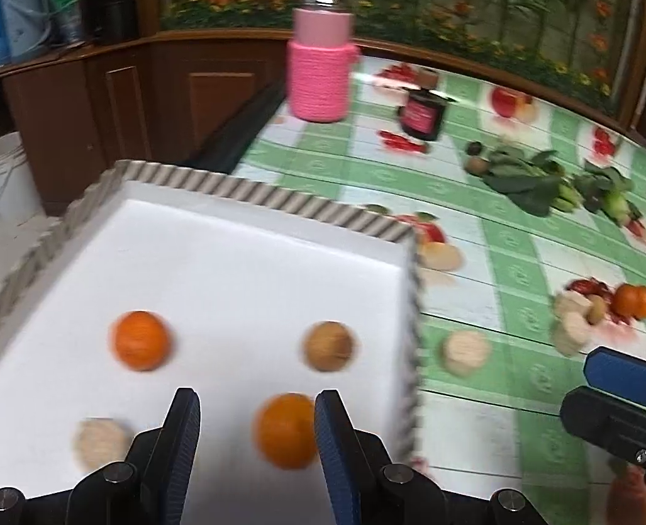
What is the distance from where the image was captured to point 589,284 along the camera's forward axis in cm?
28.9

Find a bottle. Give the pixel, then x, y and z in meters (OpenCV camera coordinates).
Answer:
[320,68], at (0.005, -0.233, 0.427)

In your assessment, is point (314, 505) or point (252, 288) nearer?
point (314, 505)

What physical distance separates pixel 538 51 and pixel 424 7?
45.4 centimetres

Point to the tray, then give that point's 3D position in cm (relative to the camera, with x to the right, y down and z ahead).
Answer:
[197,175], at (-8.9, -6.5, 26.8)

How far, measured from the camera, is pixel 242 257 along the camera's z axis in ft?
0.849

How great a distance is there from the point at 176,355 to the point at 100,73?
1320 millimetres

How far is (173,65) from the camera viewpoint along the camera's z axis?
3.915ft

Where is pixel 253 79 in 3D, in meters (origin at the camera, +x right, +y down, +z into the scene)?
(-0.214, -0.642, 1.227)

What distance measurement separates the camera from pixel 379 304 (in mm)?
252

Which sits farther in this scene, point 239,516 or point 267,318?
point 267,318

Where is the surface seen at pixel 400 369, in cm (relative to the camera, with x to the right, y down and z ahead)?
(4.5, 5.8, 20.7)

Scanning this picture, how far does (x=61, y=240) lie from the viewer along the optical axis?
20.4cm

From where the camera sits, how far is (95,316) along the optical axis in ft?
0.651

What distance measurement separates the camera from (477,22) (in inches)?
43.35

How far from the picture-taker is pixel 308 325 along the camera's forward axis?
228mm

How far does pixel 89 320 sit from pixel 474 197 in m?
0.370

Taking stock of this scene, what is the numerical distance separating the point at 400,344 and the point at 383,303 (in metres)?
0.038

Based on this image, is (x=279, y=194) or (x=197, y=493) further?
(x=279, y=194)
